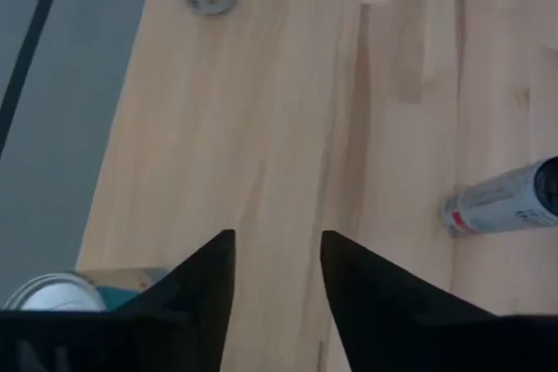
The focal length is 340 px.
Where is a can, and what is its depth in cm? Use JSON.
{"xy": [528, 199], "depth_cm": 27.4}
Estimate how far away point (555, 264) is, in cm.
39.7
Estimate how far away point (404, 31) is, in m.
0.48
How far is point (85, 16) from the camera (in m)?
1.53
